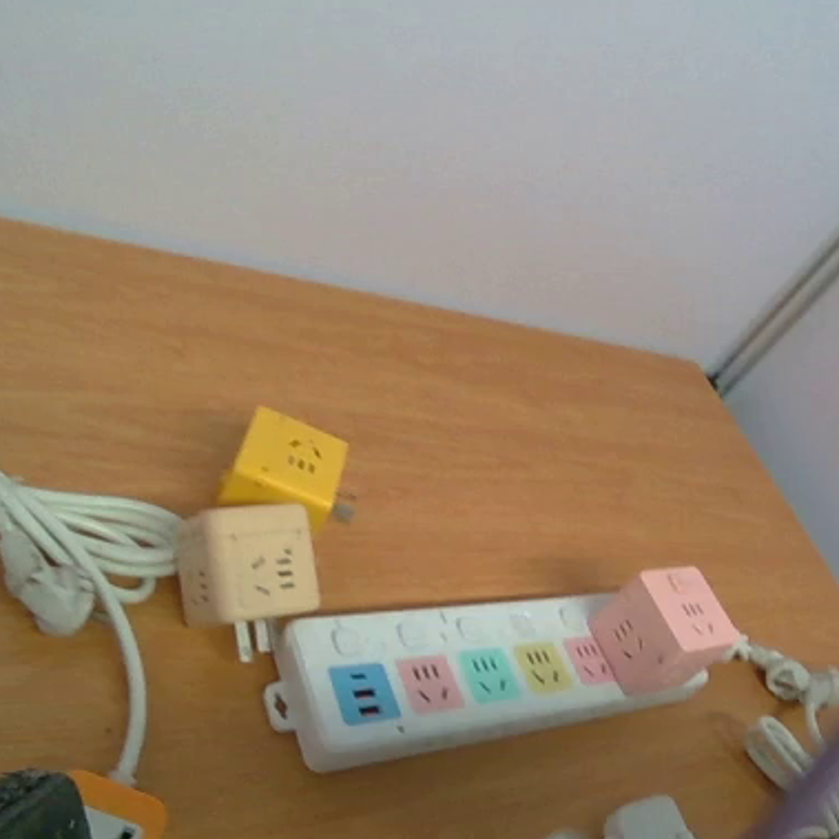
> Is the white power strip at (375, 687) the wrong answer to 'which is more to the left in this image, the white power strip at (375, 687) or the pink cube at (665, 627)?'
No
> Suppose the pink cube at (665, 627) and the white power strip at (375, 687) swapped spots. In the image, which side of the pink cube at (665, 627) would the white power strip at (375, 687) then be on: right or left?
Right
